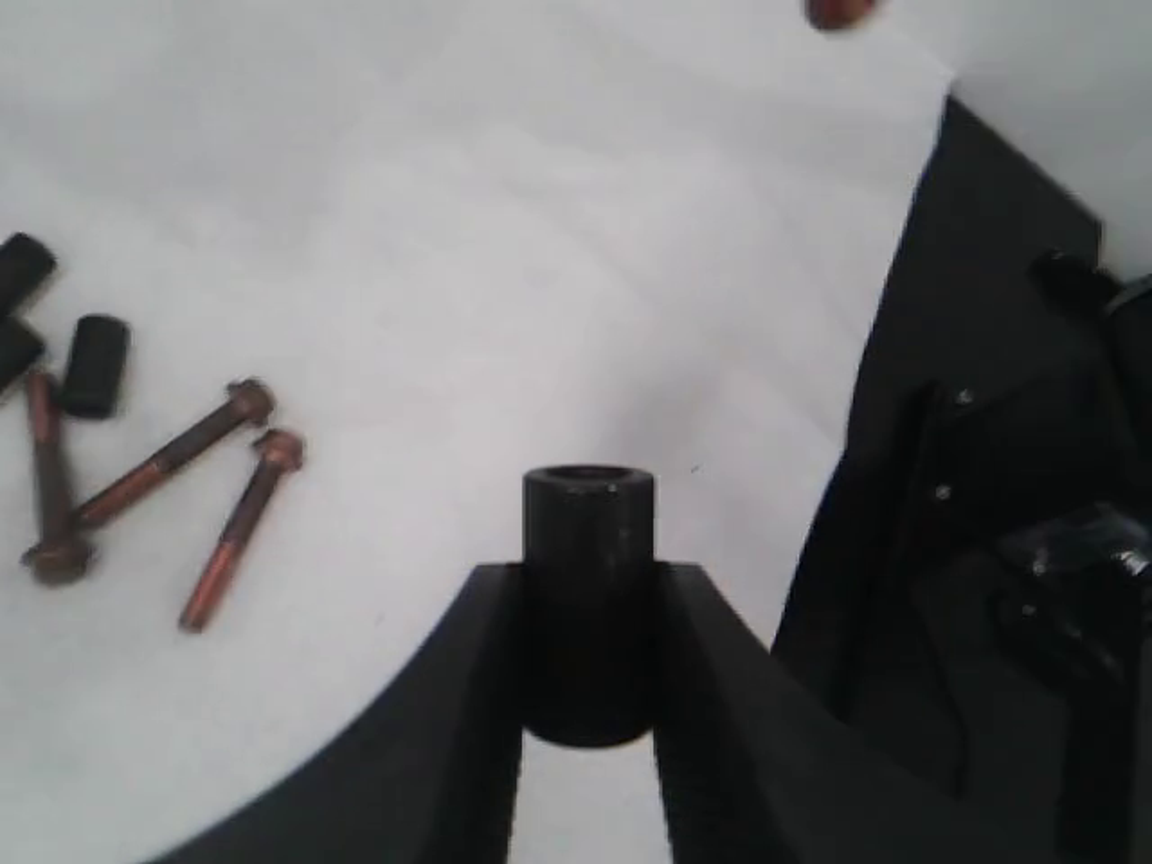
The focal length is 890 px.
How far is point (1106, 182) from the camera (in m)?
0.649
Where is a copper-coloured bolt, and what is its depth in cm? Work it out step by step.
Location: (281, 449)
Edge pixels: (180, 620), (291, 433)
Size in the image = sqrt((291 - 180)^2 + (620 - 433)^2) = 217 px
True size: about 7.2 cm
Depth = focal length * true size / size in the image = 890 * 7.2 / 217 = 29.5 cm
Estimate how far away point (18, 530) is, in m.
0.284
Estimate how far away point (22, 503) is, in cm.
28.8
